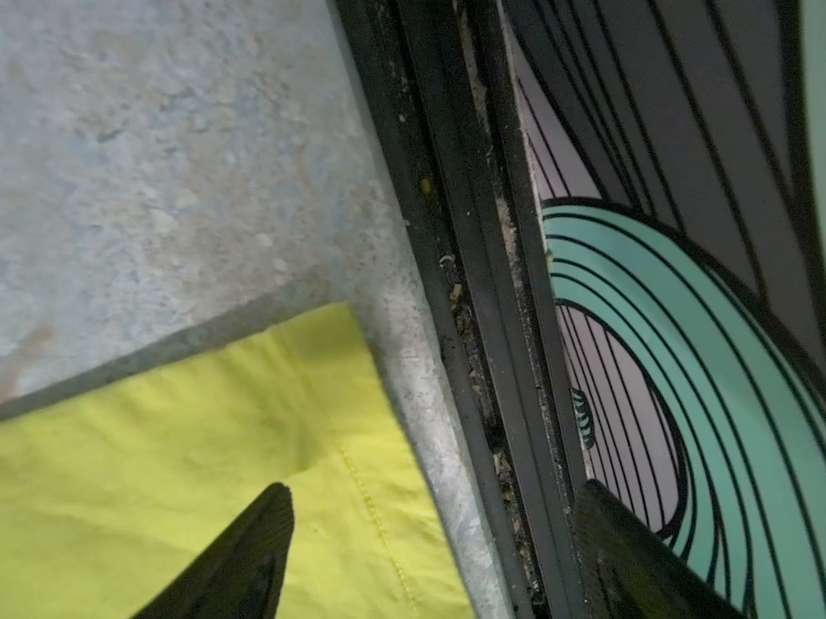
With the gripper as reference, the fabric @ (64, 507) sits to the left.
The fabric @ (64, 507) sits 9.3 centimetres from the camera.
